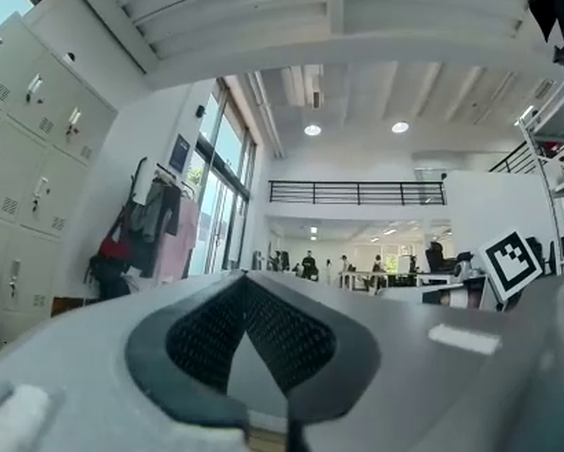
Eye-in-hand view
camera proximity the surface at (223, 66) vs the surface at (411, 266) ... the surface at (223, 66)
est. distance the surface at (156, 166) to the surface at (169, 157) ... 0.58 m
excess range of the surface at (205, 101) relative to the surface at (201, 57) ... 1.34 m
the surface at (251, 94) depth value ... 4.53 m
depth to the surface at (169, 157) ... 2.16 m
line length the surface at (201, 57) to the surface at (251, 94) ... 3.64 m
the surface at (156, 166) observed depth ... 1.67 m
